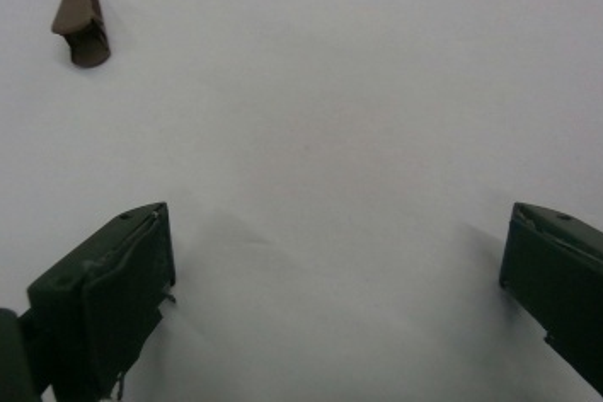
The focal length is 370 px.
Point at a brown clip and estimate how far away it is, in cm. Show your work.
Pixel: (77, 22)
Endpoints: (59, 34), (103, 24)
Size in pixels = √((103 − 59)² + (34 − 24)²) = 45 px
Real size ≈ 1.5 cm
Depth = focal length × real size ÷ size in pixels = 370 × 1.5 ÷ 45 = 12.3 cm
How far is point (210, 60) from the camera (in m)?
0.130
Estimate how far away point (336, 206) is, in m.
0.110
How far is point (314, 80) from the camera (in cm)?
12.6
